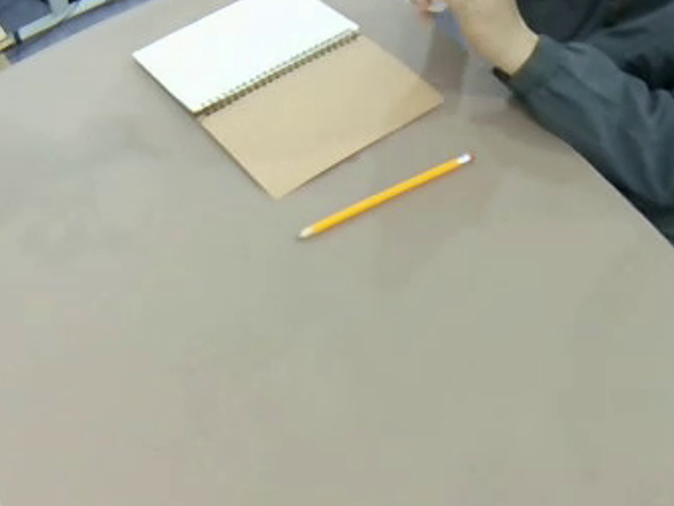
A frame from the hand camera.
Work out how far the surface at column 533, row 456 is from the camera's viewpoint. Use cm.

50.5 cm.

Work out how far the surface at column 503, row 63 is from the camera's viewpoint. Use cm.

65.0 cm.

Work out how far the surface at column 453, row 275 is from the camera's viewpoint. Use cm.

60.3 cm.

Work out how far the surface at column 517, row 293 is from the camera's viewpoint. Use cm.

58.9 cm.

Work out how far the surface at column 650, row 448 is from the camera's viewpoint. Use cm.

50.2 cm.

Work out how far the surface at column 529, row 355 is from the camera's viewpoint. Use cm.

55.5 cm.

